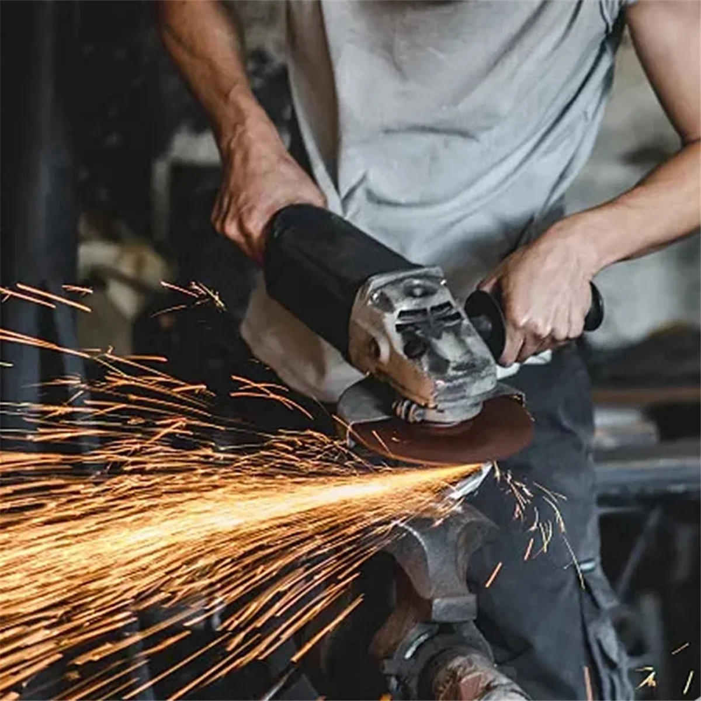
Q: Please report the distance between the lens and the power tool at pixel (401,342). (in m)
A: 2.05 meters or so.
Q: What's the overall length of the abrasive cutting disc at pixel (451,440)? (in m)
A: It's 0.16 meters long.
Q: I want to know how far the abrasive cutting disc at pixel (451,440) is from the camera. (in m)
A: 2.07 meters or so.
